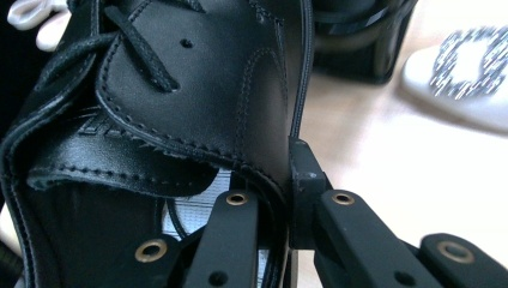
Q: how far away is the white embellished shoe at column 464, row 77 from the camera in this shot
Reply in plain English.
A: The range from the camera to the white embellished shoe at column 464, row 77 is 19.1cm.
